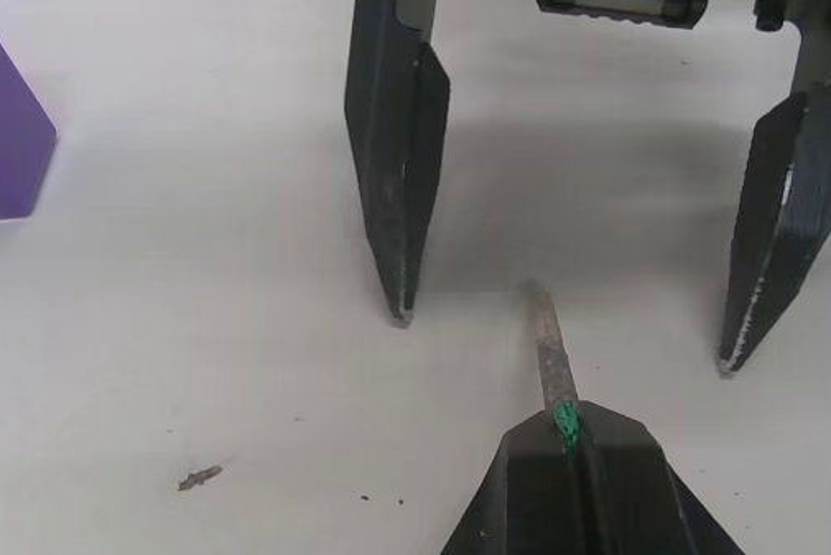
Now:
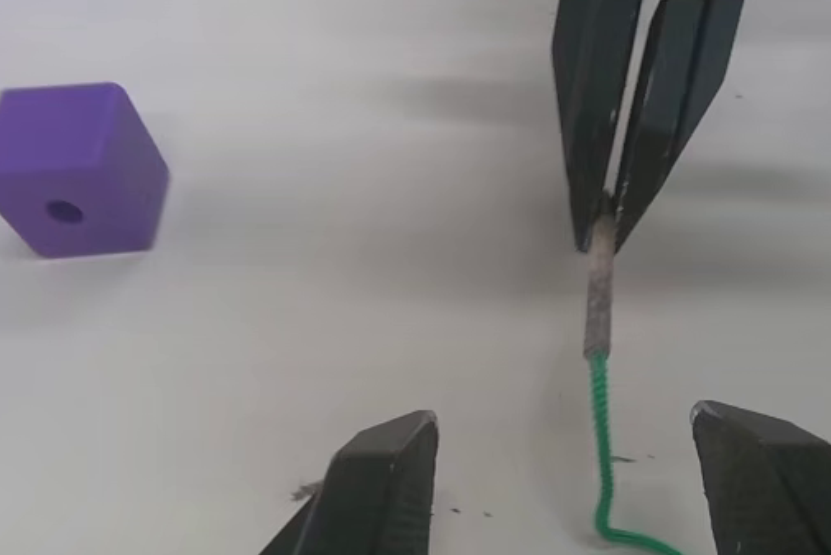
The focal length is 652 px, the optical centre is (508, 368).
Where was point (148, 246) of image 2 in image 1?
[28, 212]
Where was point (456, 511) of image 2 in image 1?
[365, 498]
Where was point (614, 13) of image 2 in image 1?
out of view
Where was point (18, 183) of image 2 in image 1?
out of view
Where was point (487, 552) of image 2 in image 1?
[395, 545]
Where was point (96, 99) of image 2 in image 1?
out of view
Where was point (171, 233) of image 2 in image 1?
[55, 199]
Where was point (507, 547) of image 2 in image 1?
[417, 539]
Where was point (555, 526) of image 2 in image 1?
hidden
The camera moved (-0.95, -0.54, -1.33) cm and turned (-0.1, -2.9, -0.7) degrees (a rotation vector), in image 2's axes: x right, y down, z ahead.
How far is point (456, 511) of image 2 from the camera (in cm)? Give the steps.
In image 1: (365, 498)
Lens distortion: small
Without the rotation = (365, 498) rotated by (0.1, 2.9, 0.7) degrees = (398, 494)
Shift in x = 398 - 456 = -58 px
Pixels from centre = 398 - 508 = -110 px
Depth = (focal length × move right - pixels from centre × move ahead) / shift = (652 × (-0.95) - (-110) × (-1.33)) / (-58) = (-619.4 - 146.3) / (-58) = -765.7 / (-58) = 13.2 cm
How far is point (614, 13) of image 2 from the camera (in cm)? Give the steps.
In image 1: out of view, so can't triangulate
Estimated depth ≈ 11.8 cm
